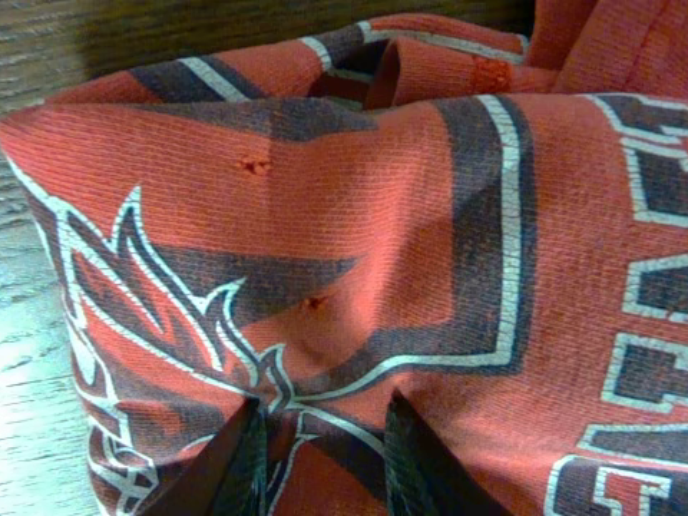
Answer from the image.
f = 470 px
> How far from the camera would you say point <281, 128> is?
67 millimeters or so.
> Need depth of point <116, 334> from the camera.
The depth is 78 millimeters.
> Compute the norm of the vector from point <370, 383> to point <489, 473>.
34 millimeters
